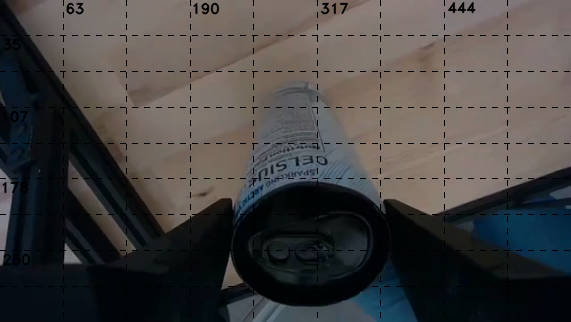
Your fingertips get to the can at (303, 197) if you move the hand 0 cm left, 1 cm up and 1 cm back.
